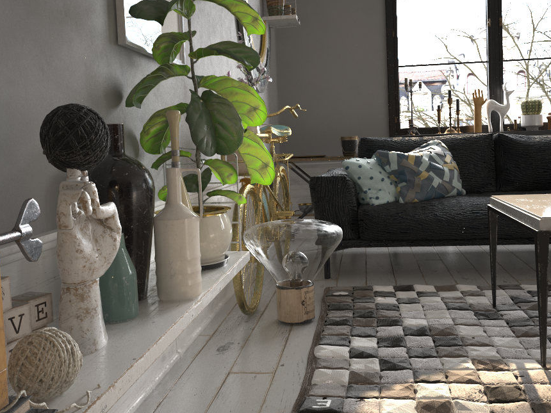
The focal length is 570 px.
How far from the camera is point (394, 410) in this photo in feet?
5.23

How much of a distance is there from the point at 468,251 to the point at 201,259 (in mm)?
2503

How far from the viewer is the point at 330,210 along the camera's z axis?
316 centimetres

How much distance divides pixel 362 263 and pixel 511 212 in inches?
60.2

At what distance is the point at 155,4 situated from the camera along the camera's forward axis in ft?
5.24

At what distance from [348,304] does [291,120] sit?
248 centimetres

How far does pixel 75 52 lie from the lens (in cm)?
146

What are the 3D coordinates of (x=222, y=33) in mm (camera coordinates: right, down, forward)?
(-284, -919, 2977)

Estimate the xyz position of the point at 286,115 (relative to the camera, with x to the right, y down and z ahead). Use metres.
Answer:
(0.09, -0.78, 4.80)

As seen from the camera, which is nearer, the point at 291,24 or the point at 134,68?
the point at 134,68

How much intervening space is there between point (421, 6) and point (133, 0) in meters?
35.1

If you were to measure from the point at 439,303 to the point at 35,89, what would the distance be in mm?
1933

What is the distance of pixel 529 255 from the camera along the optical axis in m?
3.55

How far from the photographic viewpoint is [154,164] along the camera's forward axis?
1772 mm

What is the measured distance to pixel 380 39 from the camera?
460 centimetres

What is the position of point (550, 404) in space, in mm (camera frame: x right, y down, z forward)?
(762, 549, 1576)

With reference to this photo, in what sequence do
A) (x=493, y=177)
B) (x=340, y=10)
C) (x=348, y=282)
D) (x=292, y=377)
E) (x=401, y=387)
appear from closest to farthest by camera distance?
1. (x=401, y=387)
2. (x=292, y=377)
3. (x=348, y=282)
4. (x=493, y=177)
5. (x=340, y=10)

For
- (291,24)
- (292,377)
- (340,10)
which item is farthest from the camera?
(340,10)

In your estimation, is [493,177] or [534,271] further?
[493,177]

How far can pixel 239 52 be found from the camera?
1.75 metres

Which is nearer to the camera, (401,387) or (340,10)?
(401,387)

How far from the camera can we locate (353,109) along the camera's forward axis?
15.4ft

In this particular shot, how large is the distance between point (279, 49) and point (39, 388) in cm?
419
